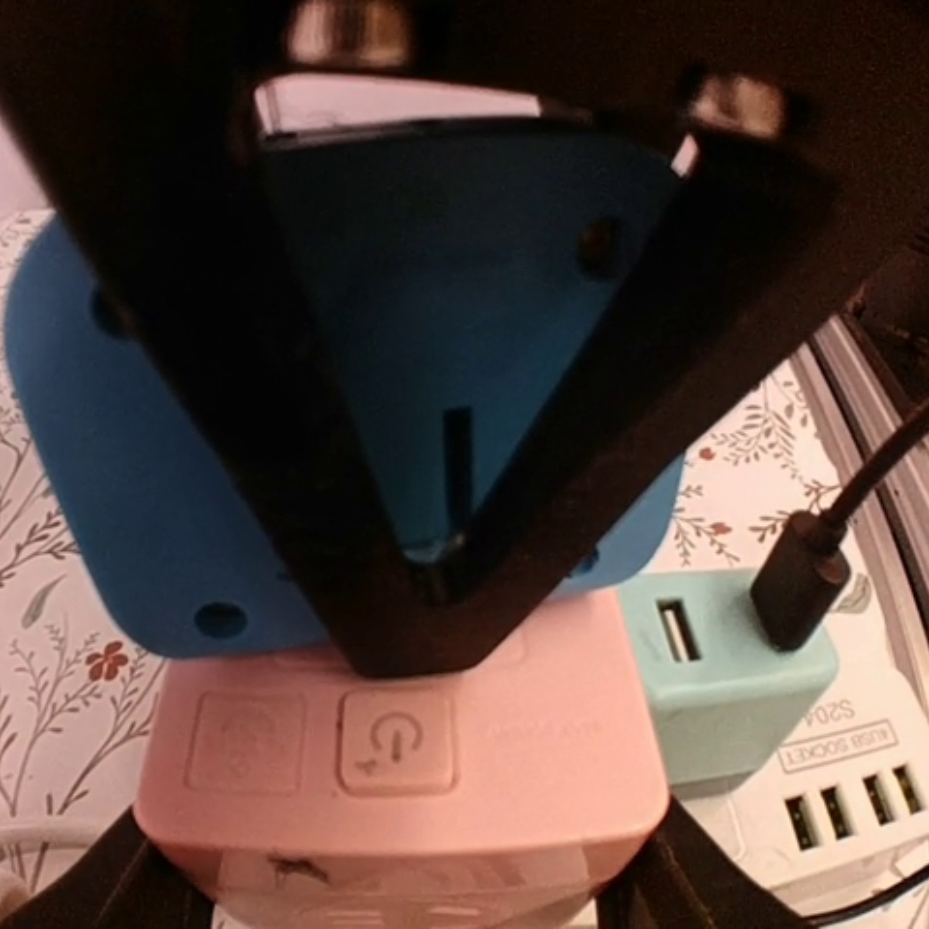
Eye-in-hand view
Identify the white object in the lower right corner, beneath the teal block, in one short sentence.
It is a white power strip with USB sockets.
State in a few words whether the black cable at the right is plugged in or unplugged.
Plugged in
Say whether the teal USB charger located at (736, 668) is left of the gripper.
No
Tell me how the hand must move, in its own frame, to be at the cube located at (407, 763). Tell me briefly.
0.0 centimetres right, 3.1 centimetres up and 1.8 centimetres back from the fingertips.
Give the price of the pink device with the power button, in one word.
Unknown
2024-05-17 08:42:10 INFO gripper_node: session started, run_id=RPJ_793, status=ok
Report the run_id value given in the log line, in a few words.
RPJ_793
